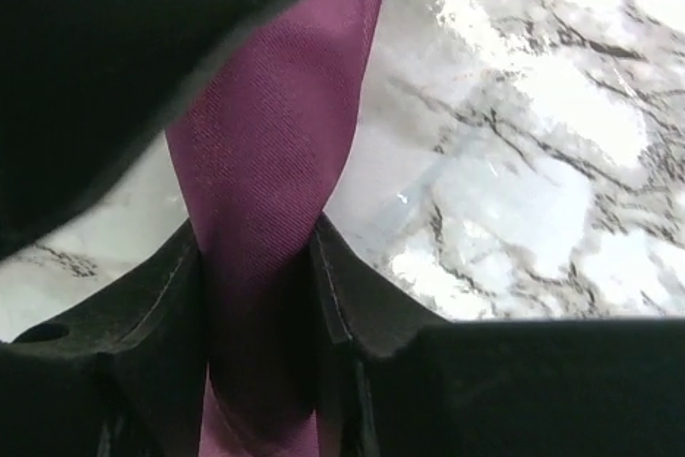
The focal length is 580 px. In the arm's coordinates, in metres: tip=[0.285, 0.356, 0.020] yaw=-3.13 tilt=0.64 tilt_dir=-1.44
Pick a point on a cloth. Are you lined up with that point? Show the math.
Cloth: at (261, 145)
Spot straight below the gripper: (260, 224)
Gap right in the image ≈ 0.004 m
Gap up in the image ≈ 0.028 m
Image right, in the arm's axes = (cos(yaw), sin(yaw)) = (cos(-3.13), sin(-3.13)) = (-1.000, -0.012)
Image up, in the arm's axes = (-sin(yaw), cos(yaw)) = (0.012, -1.000)
Move = gap right × image right + gap up × image up = 0.004 × (-1.000, -0.012) + 0.028 × (0.012, -1.000) = (-0.004, -0.028) m
New position = tip + move = (0.285, 0.356) + (-0.004, -0.028) = (0.281, 0.328) m
Length of the move = √((-0.004)² + (-0.028)²) = 0.028 m
Lined up (within 0.02 m)? 0.028 ≥ 0.02, so no
